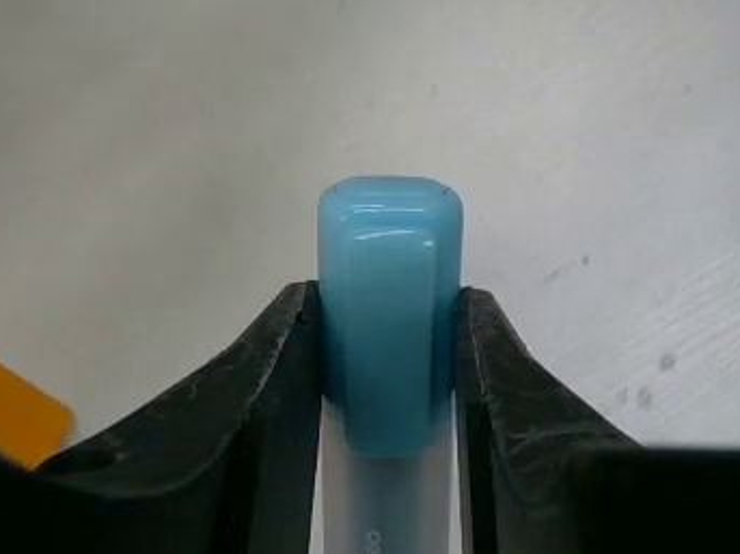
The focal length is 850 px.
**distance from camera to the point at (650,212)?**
12.1 in.

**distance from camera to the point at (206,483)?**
2.8 in.

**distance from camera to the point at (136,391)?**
13.3 in.

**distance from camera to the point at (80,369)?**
13.3 in.

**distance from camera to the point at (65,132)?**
13.1 in.

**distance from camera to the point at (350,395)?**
5.8 in.

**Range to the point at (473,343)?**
4.5 in.

